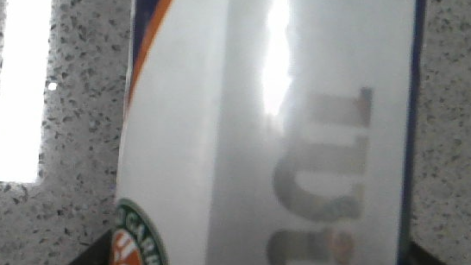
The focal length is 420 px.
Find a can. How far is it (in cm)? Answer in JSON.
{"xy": [274, 158], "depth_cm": 7.9}
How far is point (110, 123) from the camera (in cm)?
14.7
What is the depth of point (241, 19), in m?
0.078
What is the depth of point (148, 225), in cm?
8.2
